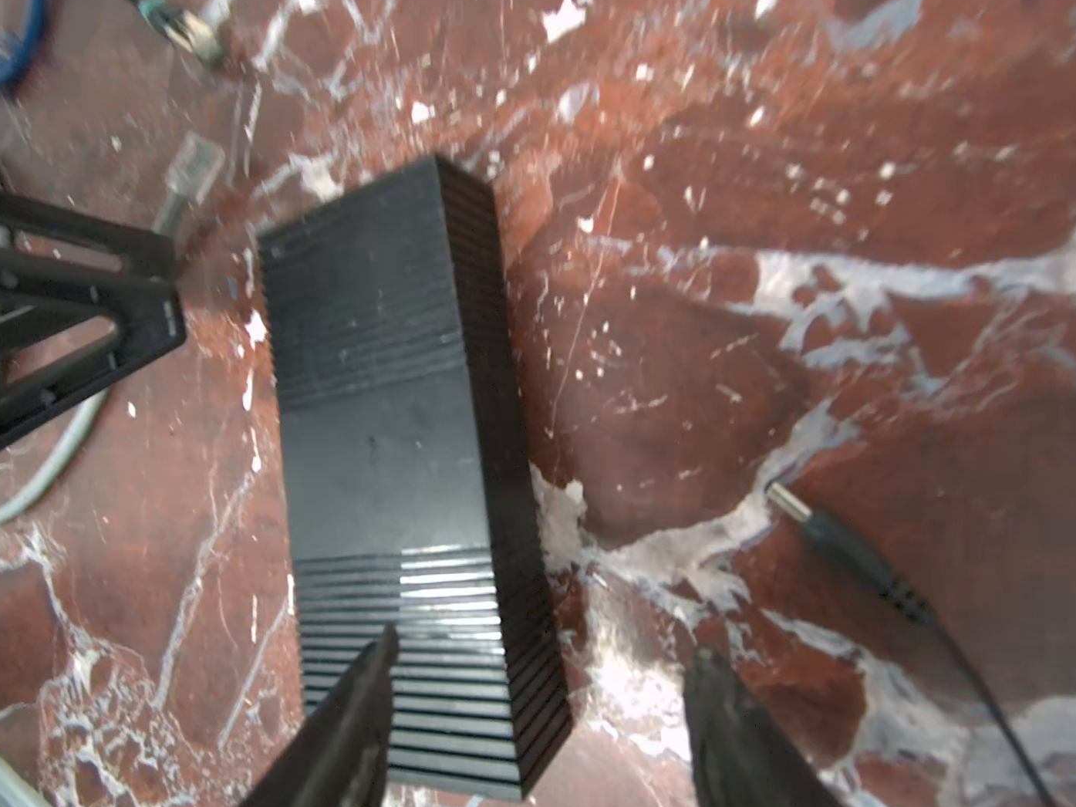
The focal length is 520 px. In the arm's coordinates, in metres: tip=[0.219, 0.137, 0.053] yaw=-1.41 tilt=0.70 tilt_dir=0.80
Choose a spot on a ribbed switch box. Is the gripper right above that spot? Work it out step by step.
Ribbed switch box: pixel (414, 540)
Going straight down, the gripper lands at: (604, 591)
Error right in the image ≈ -0.038 m
Error up in the image ≈ 0.014 m
Image right, in the arm's axes = (cos(yaw), sin(yaw)) = (cos(-1.41), sin(-1.41)) = (0.160, -0.987)
Image up, in the arm's axes = (-sin(yaw), cos(yaw)) = (0.987, 0.160)
Move = error right * image right + error up * image up = -0.038 * (0.160, -0.987) + 0.014 * (0.987, 0.160) = (0.008, 0.040) m
Goal = tip + move = (0.219, 0.137) + (0.008, 0.040) = (0.227, 0.177) m
Length of the move = sqrt(0.008^2 + 0.040^2) = 0.041 m
Lined up (within 0.02 m)? 0.041 >= 0.02, so no
